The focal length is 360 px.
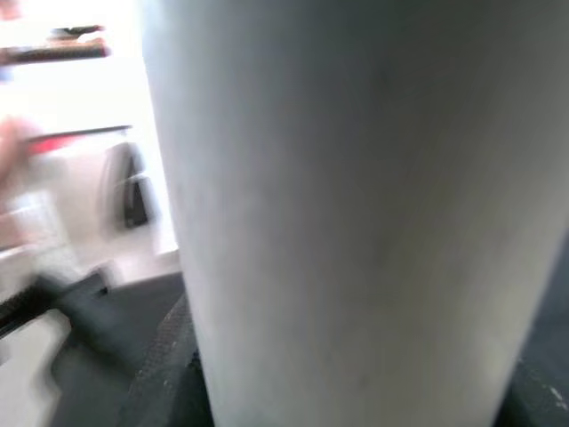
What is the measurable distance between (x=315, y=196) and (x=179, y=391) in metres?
0.04

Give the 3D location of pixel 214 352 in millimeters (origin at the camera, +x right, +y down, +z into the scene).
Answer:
(-13, 25, 64)

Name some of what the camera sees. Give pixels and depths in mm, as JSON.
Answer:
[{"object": "leg", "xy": [356, 204], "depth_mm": 43}]

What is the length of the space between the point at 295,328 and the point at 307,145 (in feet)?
0.09

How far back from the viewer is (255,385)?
0.199ft

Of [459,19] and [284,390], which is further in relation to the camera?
[284,390]

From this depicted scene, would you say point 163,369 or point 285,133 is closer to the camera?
point 285,133

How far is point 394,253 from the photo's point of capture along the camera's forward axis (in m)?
0.04

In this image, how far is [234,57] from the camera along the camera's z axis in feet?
0.14

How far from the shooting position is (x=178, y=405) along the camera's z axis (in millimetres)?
62

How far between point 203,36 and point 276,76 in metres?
0.01

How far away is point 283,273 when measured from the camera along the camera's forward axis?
4.9 centimetres

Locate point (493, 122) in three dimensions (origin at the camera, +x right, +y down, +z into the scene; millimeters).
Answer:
(23, -10, 40)

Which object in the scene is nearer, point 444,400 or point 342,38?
point 342,38

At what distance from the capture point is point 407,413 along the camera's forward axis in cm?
5.8

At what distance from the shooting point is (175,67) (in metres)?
0.05

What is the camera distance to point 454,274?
0.155 ft

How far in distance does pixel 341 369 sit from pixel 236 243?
0.083 feet
